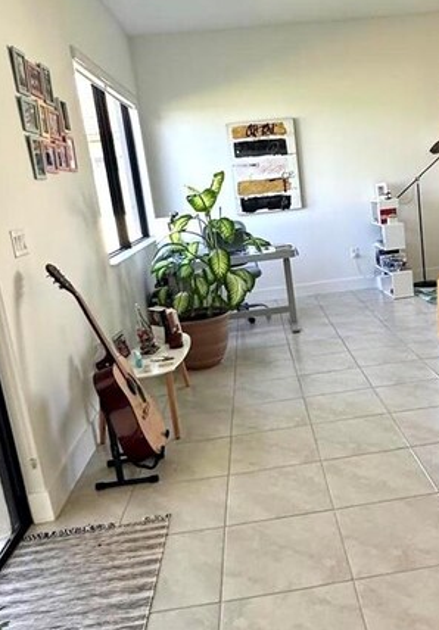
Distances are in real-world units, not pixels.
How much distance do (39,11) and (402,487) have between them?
9.79ft

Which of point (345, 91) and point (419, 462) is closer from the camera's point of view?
point (419, 462)

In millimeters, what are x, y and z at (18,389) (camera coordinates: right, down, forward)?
(-781, 291, 2261)

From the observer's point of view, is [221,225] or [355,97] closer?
[221,225]

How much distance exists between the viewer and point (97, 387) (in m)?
2.51

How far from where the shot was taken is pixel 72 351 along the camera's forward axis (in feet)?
9.42

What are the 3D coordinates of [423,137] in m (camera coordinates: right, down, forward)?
(2.23, -1.93, 5.68)

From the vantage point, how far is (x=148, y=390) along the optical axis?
379 centimetres

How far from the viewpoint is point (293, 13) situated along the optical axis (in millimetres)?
5157

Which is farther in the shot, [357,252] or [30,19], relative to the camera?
[357,252]

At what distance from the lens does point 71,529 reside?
2311 mm

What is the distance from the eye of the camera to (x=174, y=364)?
289 centimetres

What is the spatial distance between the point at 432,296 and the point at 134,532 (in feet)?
13.2

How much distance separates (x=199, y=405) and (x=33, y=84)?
77.6 inches

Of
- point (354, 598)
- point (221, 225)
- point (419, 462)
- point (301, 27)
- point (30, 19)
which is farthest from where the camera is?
point (301, 27)

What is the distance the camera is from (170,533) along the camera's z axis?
2.18m

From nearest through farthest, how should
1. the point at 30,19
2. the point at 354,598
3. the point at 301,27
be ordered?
1. the point at 354,598
2. the point at 30,19
3. the point at 301,27

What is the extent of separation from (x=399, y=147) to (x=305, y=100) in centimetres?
114

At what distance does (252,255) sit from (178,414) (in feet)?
5.93

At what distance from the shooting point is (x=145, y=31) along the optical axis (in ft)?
17.7

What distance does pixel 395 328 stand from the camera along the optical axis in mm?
4355

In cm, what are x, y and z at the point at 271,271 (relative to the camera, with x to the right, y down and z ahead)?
(62, -50, 604)

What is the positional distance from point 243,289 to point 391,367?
1289 millimetres
